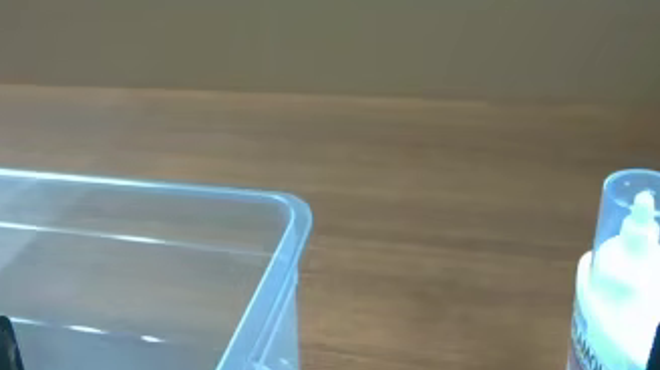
Q1. Taking the box at <137, 272> as the fixed target, in which direction, right or left, must the bottle at <628, 268> travel within the frame?
A1. Left.

Q2. Which is it for the box at <137, 272> to reach the bottle at <628, 268>: farther from the camera, or closer to it?
A2. Closer.

